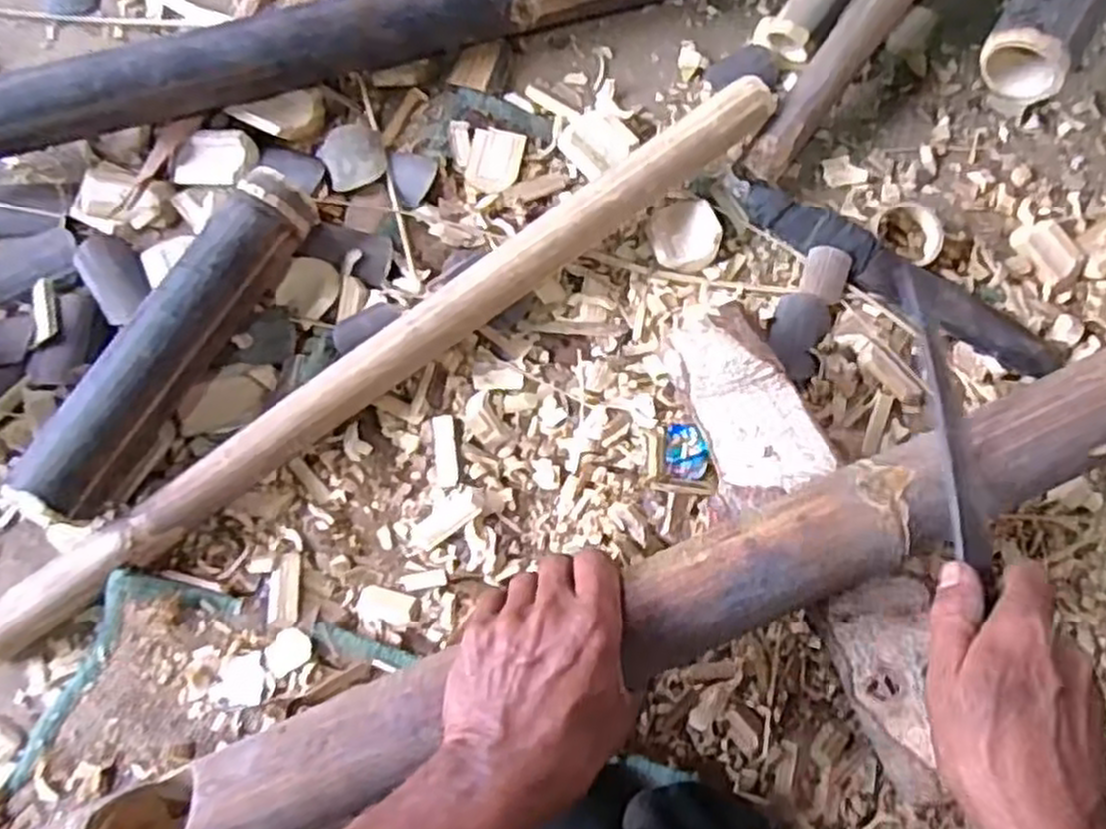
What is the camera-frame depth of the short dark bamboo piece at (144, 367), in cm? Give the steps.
Edges: (298, 188), (36, 515)
True size parallel to the image plane ≈ 29.0 cm
Size in pixels = √((298 − 36)² + (515 − 188)²) = 419 px
Focal length ≈ 800 px
Distance = focal length × true size / size in pixels = 800 × 29.0 / 419 = 55.4 cm
